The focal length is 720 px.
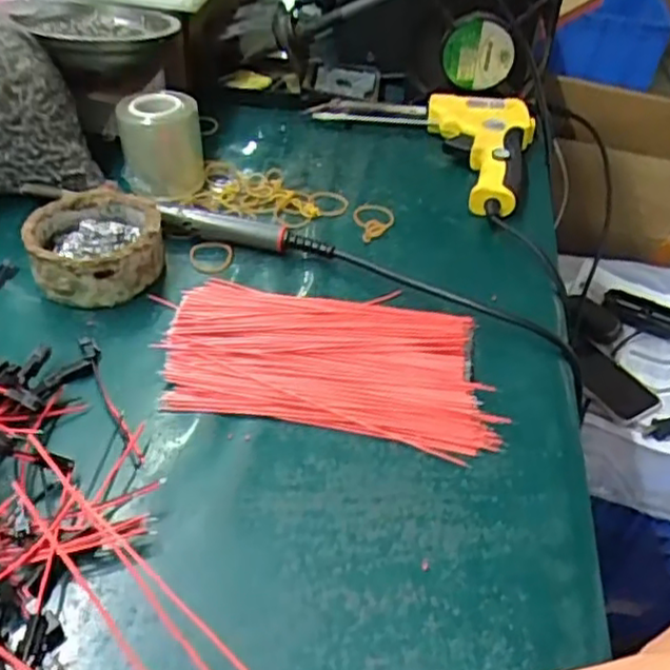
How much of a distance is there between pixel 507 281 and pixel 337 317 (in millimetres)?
134

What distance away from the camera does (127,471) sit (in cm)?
36.7

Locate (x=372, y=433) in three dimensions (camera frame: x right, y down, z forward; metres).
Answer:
(0.021, 0.054, 0.396)

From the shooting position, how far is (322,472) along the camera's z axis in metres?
0.374

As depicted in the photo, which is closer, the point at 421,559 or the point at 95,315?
the point at 421,559

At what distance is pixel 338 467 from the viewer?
1.238 feet

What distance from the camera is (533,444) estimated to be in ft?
1.283

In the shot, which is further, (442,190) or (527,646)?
(442,190)

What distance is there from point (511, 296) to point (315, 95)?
303 mm

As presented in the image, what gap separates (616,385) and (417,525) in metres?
0.662

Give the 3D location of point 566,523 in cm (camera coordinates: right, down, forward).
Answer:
(11.5, 9.3, 35.6)

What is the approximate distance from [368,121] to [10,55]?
303 millimetres

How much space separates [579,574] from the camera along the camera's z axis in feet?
1.103

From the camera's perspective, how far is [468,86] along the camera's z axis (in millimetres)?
657

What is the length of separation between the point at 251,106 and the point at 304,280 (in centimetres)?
27.4

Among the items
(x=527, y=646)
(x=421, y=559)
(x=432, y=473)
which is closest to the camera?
(x=527, y=646)

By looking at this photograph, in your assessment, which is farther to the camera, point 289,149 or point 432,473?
point 289,149

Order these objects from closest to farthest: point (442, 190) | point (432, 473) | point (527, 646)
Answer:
1. point (527, 646)
2. point (432, 473)
3. point (442, 190)

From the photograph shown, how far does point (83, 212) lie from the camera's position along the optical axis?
1.617 ft

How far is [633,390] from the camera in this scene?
36.30 inches

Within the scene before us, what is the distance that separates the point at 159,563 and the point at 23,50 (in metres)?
0.379

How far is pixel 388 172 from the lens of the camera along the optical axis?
61.3 cm

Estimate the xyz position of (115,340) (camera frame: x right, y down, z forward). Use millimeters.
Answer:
(-133, 4, 435)
